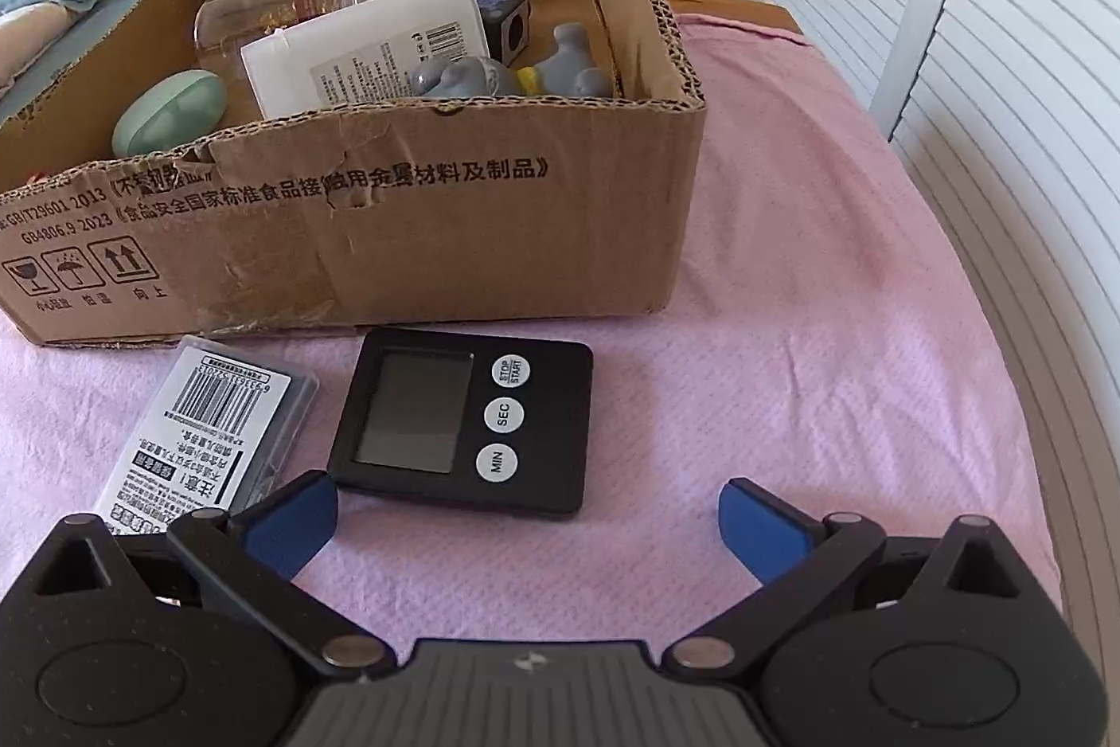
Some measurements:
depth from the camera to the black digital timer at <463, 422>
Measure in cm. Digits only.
15.7
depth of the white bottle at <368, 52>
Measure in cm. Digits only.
17.2
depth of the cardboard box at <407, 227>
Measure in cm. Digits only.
14.2
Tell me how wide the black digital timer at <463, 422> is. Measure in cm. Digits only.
6.8
